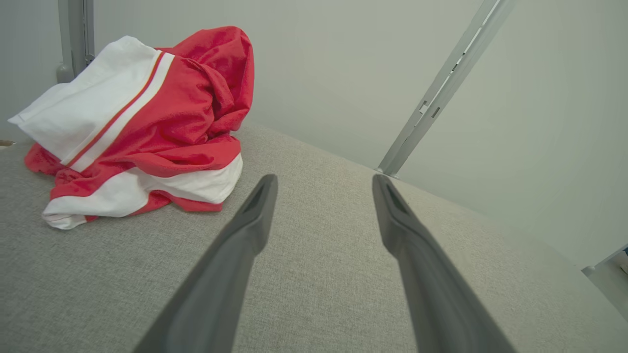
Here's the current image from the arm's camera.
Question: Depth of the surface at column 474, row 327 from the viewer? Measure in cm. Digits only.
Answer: 5.3

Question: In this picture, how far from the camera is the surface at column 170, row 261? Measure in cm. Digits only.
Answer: 20.4

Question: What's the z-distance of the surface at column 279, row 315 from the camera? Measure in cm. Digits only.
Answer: 20.3

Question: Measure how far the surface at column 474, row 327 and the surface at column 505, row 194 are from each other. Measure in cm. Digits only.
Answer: 102.1

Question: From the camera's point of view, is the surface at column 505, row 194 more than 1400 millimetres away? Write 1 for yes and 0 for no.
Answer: 0

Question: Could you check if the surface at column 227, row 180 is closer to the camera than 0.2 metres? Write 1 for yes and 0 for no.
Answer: 0

